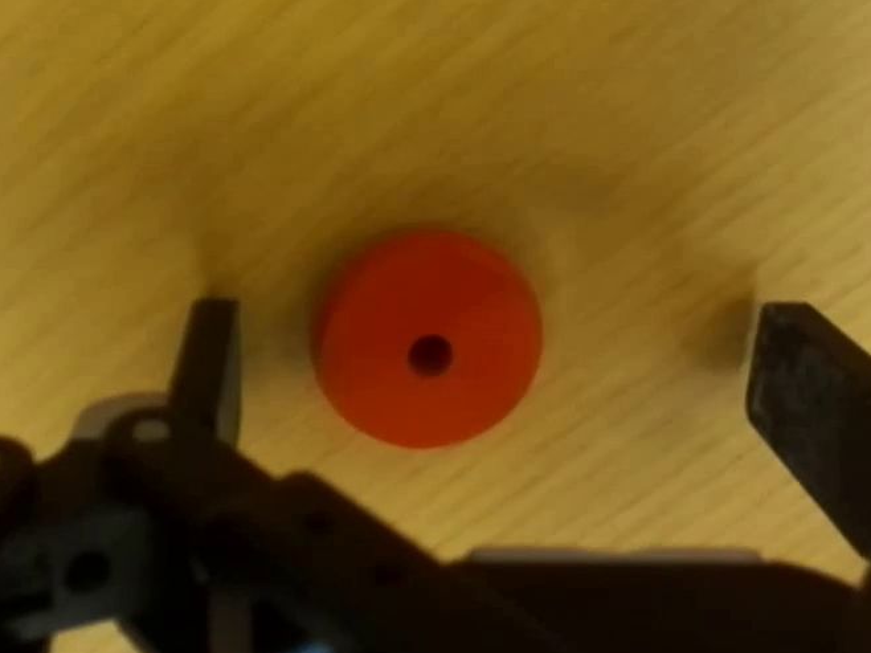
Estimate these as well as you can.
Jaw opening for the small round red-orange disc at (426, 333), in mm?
36 millimetres
